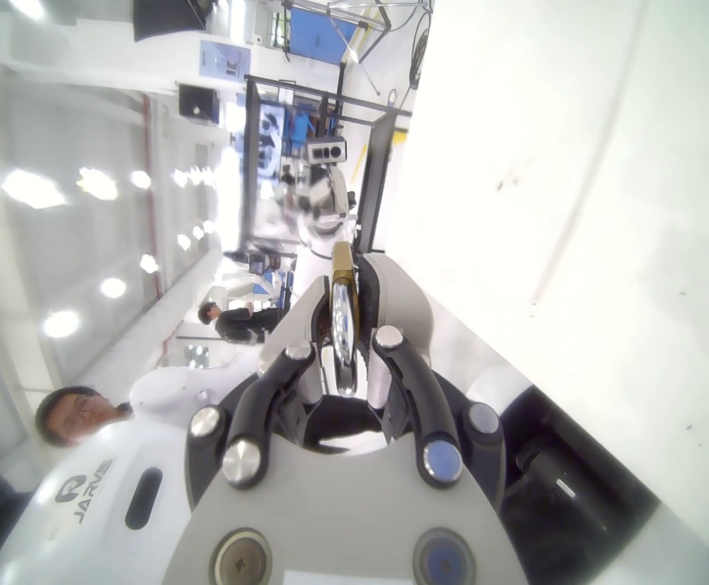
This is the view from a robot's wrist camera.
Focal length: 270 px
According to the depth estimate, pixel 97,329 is 388.1 cm from the camera.
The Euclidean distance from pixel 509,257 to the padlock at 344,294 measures 29.2 cm.
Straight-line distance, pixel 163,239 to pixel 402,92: 489.1 cm.
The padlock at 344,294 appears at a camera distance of 10.5 cm.
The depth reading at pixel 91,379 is 371.1 cm.
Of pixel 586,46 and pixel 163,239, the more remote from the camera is pixel 163,239.
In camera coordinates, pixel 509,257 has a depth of 31.7 cm.
